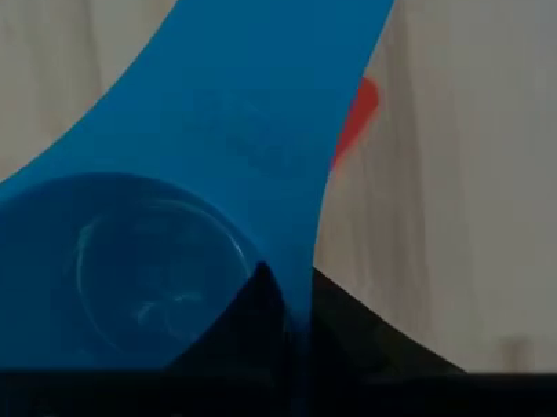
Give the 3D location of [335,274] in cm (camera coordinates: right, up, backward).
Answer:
(2.7, -3.2, -21.5)

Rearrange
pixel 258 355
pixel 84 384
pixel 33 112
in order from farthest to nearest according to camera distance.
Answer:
1. pixel 33 112
2. pixel 258 355
3. pixel 84 384

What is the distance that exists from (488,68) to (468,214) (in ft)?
0.225

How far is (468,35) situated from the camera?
211mm

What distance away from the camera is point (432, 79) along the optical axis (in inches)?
8.33

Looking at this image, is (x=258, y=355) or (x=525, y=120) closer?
(x=258, y=355)

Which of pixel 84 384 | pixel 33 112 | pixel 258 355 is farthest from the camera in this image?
pixel 33 112

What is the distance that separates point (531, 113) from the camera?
0.703 ft

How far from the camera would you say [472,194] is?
215 millimetres

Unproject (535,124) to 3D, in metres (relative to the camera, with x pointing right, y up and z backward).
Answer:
(0.119, 0.039, -0.215)

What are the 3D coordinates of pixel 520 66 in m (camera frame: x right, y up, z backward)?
(0.112, 0.066, -0.213)

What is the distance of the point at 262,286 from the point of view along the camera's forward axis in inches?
3.45

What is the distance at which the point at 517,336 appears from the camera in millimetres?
220

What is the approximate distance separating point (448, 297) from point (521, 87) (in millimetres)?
104

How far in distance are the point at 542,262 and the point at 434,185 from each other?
2.50 inches

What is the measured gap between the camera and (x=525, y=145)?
21.5 centimetres

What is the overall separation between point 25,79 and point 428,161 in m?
0.194

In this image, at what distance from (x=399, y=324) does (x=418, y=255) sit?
0.034m

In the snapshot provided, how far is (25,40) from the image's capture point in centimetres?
20.3

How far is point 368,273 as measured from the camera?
8.48 inches

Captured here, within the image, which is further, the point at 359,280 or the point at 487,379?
the point at 359,280

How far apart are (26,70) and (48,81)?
12 millimetres

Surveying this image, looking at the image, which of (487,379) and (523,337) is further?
(523,337)
